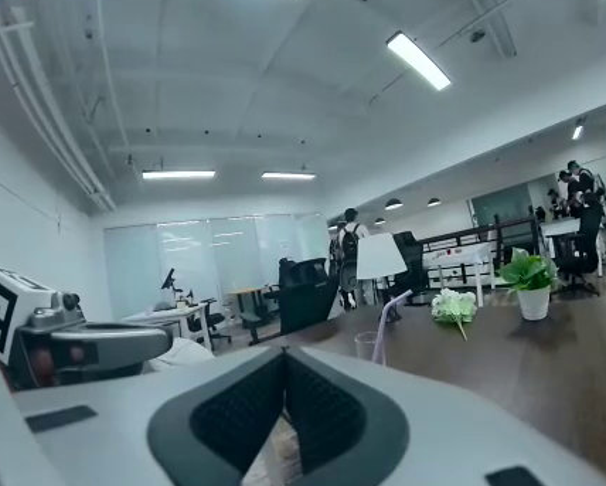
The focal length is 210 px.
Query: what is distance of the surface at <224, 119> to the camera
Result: About 133.4 inches
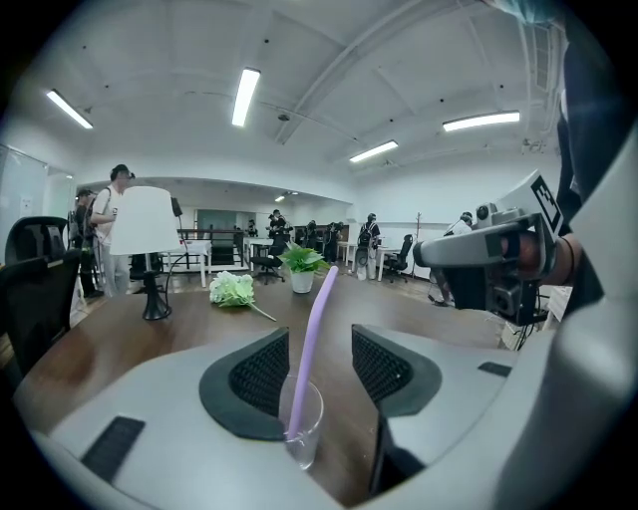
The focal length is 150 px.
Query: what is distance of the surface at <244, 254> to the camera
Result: About 153.4 inches
